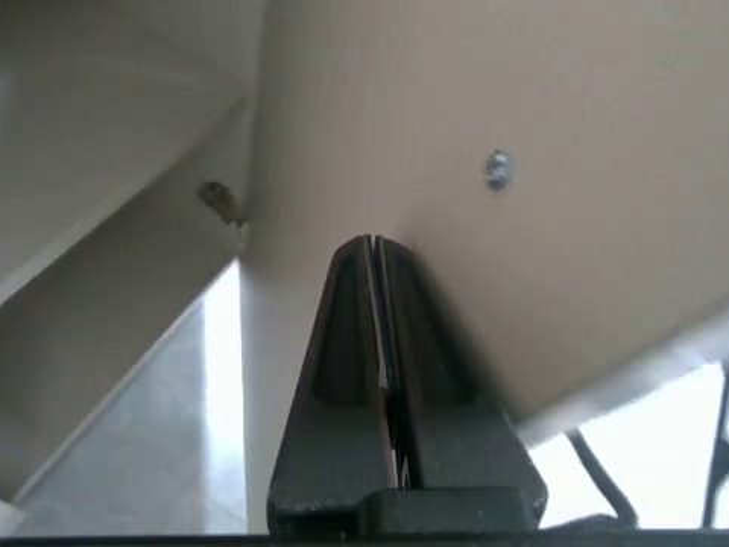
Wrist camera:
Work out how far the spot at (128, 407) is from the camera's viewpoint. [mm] About 519 mm.
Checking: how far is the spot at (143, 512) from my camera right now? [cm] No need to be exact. About 47 cm.
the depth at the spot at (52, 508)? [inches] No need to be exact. About 18 in.
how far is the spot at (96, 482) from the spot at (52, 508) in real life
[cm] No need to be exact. About 4 cm.
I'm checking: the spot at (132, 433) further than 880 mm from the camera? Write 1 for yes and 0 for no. 0
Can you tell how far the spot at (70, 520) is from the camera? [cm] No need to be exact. About 45 cm.
